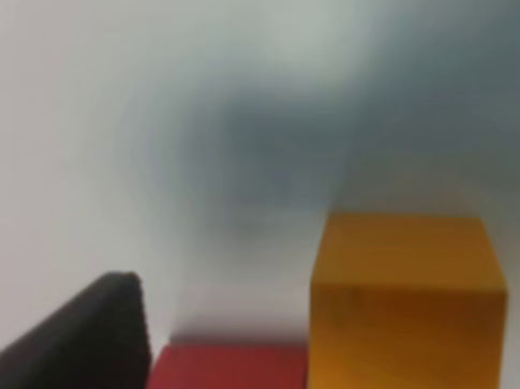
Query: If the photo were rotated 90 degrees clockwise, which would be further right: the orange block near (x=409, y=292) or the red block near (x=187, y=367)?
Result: the orange block
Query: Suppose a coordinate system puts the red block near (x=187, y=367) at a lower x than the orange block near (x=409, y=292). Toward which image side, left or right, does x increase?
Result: right
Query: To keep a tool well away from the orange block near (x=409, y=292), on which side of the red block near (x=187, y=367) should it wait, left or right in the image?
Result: left
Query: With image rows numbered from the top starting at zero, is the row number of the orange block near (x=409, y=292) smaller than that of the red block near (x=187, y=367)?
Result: yes
